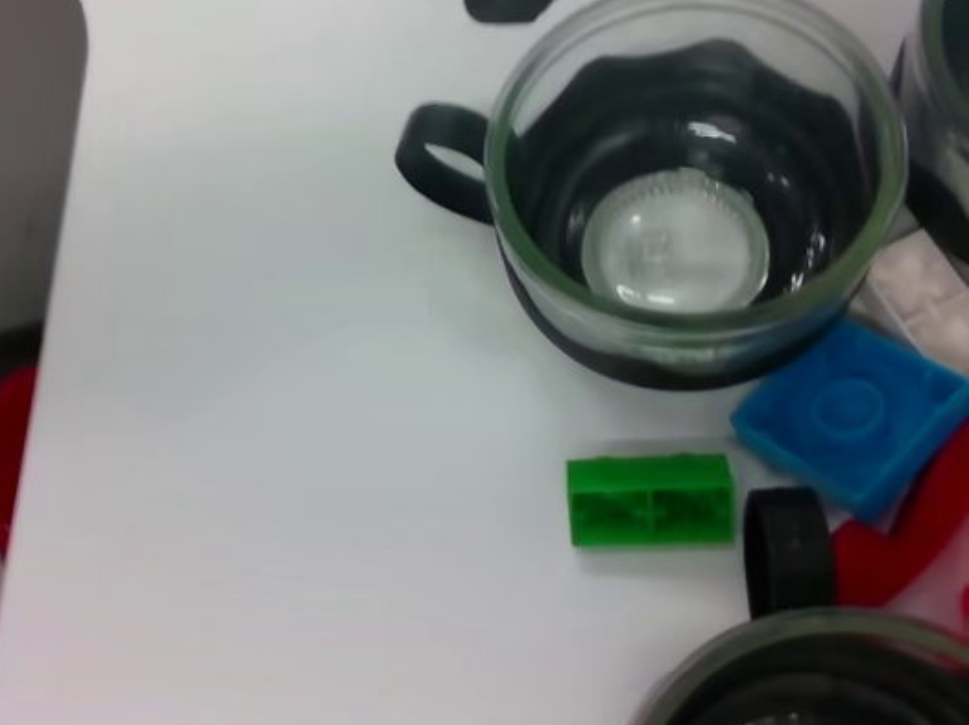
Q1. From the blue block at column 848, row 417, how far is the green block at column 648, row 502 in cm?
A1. 4.3 centimeters

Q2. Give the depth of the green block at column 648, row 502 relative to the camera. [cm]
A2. 22.3 centimeters

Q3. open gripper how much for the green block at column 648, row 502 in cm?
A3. 1.8 centimeters

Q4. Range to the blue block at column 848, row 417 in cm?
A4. 22.3 centimeters

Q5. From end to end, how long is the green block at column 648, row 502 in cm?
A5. 3.2 centimeters

